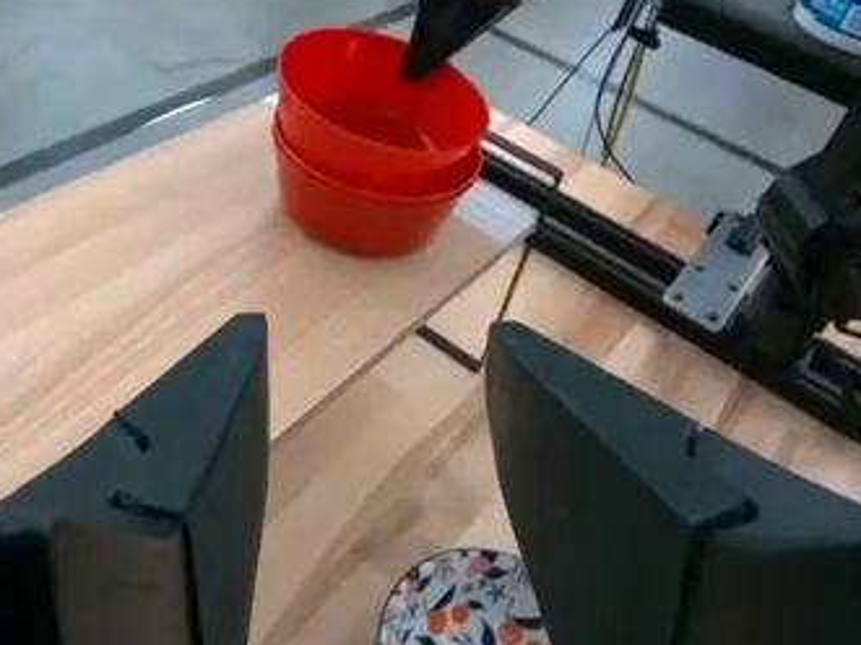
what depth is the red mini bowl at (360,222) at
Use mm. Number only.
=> 445
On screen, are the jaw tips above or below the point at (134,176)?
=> Below.
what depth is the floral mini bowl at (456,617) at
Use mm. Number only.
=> 446
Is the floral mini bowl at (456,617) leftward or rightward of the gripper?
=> right
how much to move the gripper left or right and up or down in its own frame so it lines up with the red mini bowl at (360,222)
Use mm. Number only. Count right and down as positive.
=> (14, 103)
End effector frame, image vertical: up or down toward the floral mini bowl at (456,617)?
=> down
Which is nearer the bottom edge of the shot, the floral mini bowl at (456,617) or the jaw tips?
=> The floral mini bowl at (456,617).
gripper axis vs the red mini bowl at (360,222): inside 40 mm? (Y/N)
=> N.
